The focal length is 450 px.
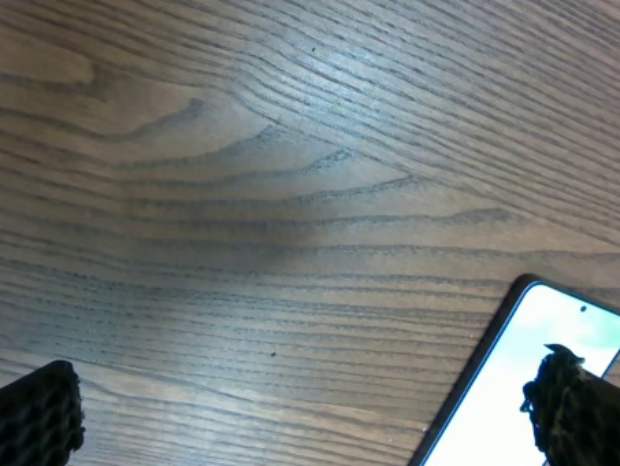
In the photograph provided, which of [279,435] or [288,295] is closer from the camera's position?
[288,295]

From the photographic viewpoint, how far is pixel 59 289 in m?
0.180

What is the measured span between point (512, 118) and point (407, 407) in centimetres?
15.2

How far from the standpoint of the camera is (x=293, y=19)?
0.168m

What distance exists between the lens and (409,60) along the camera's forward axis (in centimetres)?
18.2

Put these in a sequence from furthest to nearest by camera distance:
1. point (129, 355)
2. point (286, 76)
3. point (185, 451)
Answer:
point (185, 451) > point (129, 355) > point (286, 76)

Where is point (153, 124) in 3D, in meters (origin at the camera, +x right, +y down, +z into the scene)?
(-0.060, -0.042, 0.169)

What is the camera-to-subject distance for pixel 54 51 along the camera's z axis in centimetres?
15.5

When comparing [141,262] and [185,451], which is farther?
[185,451]

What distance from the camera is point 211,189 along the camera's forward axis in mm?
181

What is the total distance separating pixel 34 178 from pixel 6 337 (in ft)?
0.230

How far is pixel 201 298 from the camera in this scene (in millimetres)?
194

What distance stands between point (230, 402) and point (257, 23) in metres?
0.168

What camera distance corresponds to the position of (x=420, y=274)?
21.3 cm

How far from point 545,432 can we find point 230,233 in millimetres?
133

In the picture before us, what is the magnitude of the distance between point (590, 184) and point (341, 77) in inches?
5.29

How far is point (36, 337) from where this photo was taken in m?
0.184

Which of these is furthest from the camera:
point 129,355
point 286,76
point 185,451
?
point 185,451

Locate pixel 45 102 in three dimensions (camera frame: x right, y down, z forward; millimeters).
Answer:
(-98, -48, 159)

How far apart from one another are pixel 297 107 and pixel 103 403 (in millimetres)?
158

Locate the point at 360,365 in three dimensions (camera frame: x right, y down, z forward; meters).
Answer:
(0.025, 0.065, 0.221)

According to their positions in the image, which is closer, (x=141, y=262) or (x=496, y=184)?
(x=141, y=262)

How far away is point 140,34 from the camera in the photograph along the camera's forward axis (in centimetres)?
15.9
